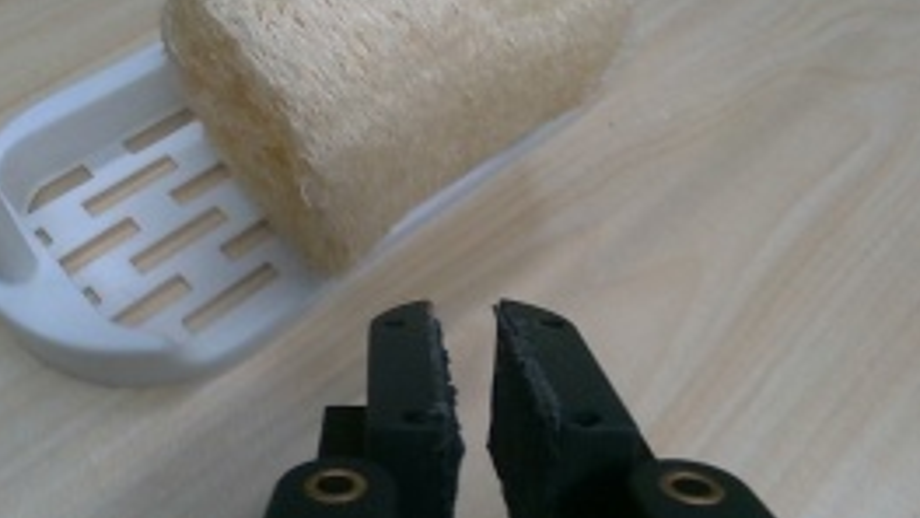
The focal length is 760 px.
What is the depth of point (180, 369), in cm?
14.3
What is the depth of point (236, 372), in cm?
14.9
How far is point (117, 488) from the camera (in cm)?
13.7
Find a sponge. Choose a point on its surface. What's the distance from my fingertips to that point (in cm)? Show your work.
Where the fingertips would meet: at (463, 369), depth ≈ 11.4 cm
Sponge: at (390, 29), depth ≈ 11.8 cm
Forward = object depth − fingertip depth = 11.8 − 11.4 = 0.4 cm
Right of the fingertips ≈ -1.1 cm
Down from the fingertips ≈ -5.2 cm
Total distance = √(forward² + right² + down²) = √(0.4² + (-1.1)² + (-5.2)²) = 5.3 cm
